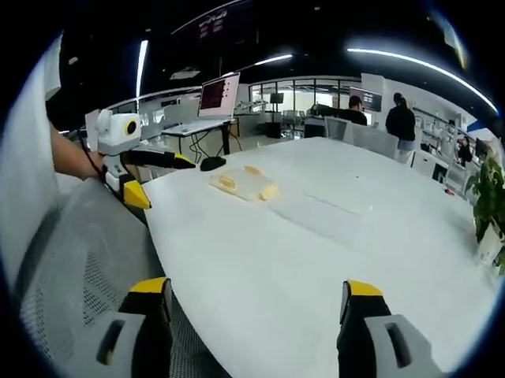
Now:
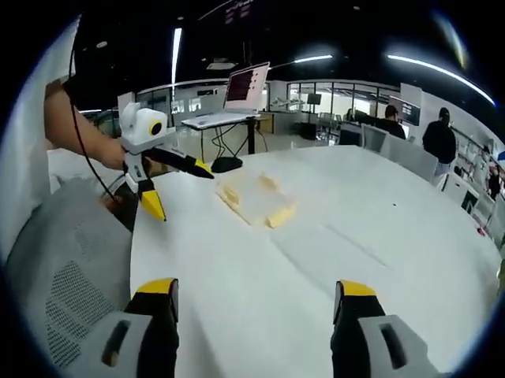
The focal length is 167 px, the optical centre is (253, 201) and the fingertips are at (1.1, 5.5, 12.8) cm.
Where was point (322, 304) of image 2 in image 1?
[321, 246]
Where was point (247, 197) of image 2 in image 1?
[240, 181]
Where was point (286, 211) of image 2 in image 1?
[273, 188]
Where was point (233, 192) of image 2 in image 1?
[228, 179]
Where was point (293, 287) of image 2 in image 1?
[296, 235]
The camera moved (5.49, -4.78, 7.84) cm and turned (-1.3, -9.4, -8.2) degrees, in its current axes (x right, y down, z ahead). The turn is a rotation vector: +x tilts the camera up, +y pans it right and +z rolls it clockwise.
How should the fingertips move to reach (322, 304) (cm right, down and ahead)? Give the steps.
Match in image 1: (321, 246)
Lens distortion: too large to triangulate
Depth by eye ~ 16.1 cm
Right of the camera ~ 8.3 cm
Down from the camera ~ 12.4 cm
From the fingertips = (right, down, depth) - fingertips = (8.3, 12.4, 16.1) - (1.1, 5.5, 12.8) = (7.2, 6.9, 3.3) cm
Would the fingertips close on that exact spot? no
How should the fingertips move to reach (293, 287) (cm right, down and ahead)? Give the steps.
Match in image 1: (296, 235)
Lens distortion: too large to triangulate
Depth by eye ~ 18.6 cm
Right of the camera ~ 5.0 cm
Down from the camera ~ 10.7 cm
From the fingertips = (right, down, depth) - fingertips = (5.0, 10.7, 18.6) - (1.1, 5.5, 12.8) = (3.9, 5.2, 5.8) cm
Would the fingertips close on that exact spot? no
